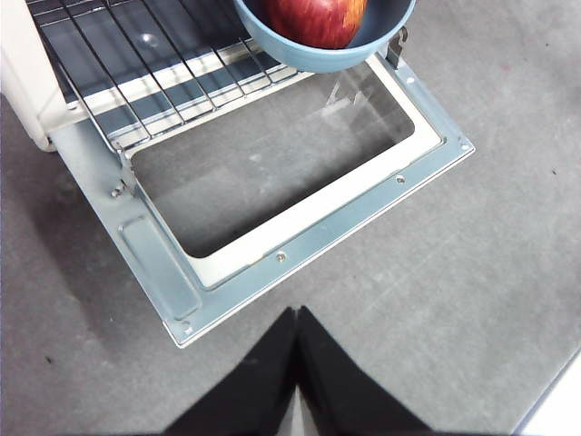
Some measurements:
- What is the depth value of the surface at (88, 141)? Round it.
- 28 centimetres
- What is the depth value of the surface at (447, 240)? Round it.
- 38 centimetres
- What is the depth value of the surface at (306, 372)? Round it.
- 9 centimetres
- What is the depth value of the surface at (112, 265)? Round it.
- 29 centimetres
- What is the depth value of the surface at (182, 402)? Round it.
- 28 centimetres
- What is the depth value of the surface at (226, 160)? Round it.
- 35 centimetres
